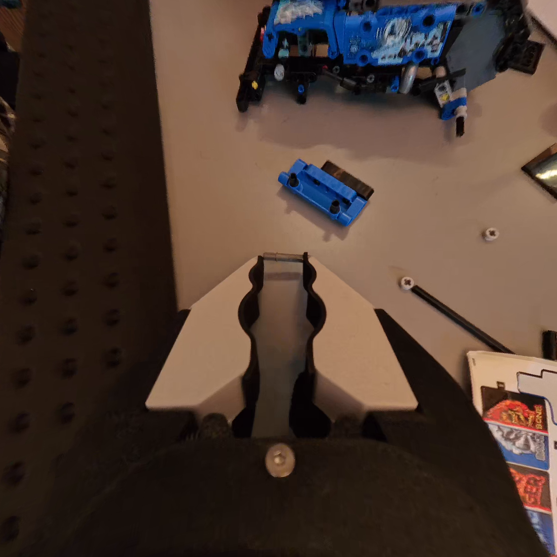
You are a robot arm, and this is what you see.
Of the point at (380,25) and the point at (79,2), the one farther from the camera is the point at (79,2).
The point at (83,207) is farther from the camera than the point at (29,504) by 4.5 cm.
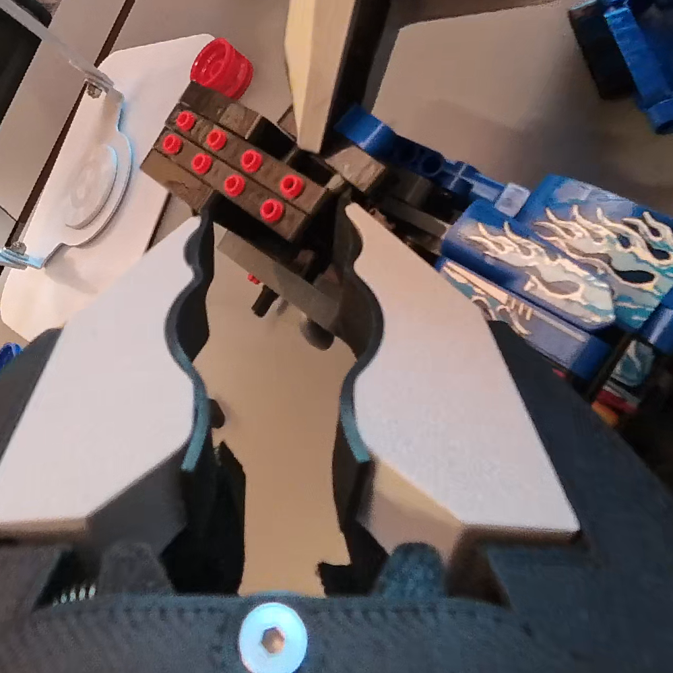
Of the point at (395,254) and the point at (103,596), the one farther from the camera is the point at (395,254).
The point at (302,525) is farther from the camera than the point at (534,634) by 15.4 cm.
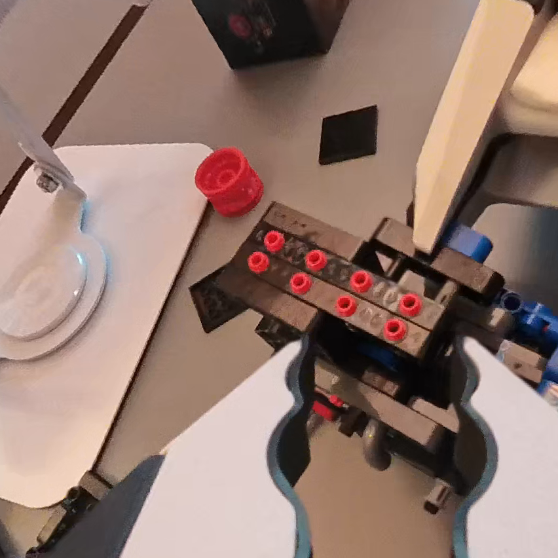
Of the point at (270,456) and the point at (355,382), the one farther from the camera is the point at (355,382).
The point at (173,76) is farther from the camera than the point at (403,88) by 11.0 cm.
